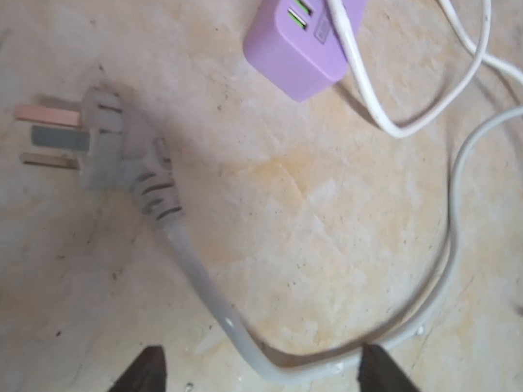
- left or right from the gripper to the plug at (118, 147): left
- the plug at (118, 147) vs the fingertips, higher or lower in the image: higher
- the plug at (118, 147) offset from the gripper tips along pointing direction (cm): 5.7
